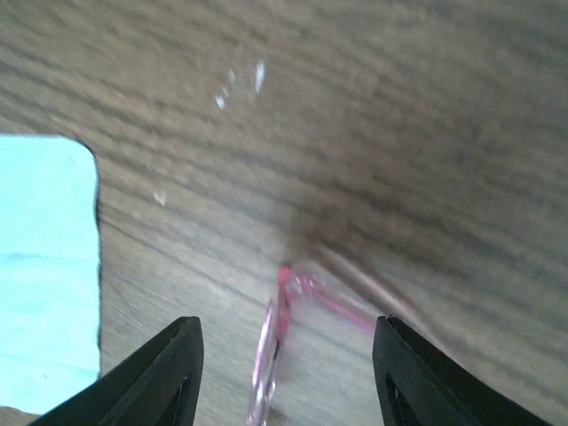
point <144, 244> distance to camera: 15.1 cm
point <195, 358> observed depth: 10.0 cm
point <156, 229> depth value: 14.9 cm
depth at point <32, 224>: 16.0 cm
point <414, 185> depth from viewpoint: 12.6 cm
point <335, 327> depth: 14.0 cm
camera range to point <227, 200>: 14.1 cm
